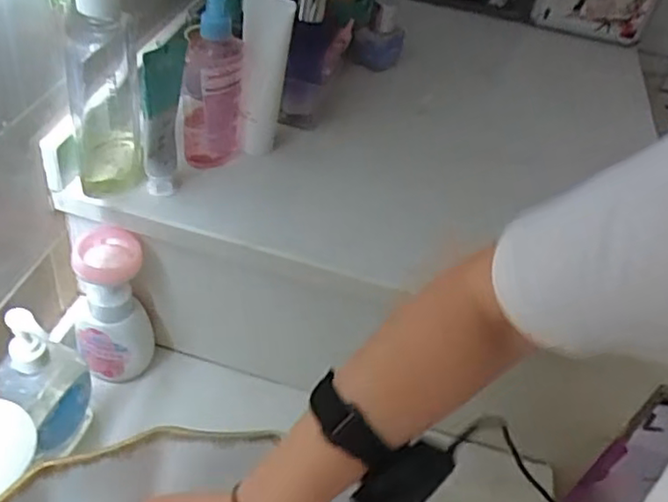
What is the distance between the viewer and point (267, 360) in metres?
0.685

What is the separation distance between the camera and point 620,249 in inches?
12.11

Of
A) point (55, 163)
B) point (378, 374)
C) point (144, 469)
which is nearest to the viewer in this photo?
point (378, 374)

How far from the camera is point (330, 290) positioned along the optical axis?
588 millimetres

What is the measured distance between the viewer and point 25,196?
60.2 cm

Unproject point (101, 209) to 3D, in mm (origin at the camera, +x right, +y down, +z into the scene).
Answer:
(-217, -39, 592)

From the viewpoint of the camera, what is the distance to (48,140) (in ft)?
1.845

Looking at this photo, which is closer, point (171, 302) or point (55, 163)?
point (55, 163)

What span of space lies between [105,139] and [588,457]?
1.916ft

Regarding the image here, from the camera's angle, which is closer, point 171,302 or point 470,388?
point 470,388

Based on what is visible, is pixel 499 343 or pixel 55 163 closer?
pixel 499 343

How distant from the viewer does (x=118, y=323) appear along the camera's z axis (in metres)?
0.639

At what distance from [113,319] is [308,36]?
0.348 meters

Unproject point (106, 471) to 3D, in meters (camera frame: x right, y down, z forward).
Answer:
(-0.166, 0.161, 0.459)

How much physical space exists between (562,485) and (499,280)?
0.438 metres

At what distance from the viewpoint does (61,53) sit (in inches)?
20.78

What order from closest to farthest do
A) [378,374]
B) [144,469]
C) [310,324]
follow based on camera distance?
[378,374] → [144,469] → [310,324]

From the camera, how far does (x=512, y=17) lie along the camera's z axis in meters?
1.080

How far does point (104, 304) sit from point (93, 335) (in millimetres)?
47

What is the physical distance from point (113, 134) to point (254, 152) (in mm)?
145

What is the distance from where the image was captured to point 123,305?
639 millimetres

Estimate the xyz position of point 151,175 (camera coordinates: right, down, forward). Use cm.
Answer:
(-17.0, -7.0, 59.4)

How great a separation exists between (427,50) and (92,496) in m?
0.760
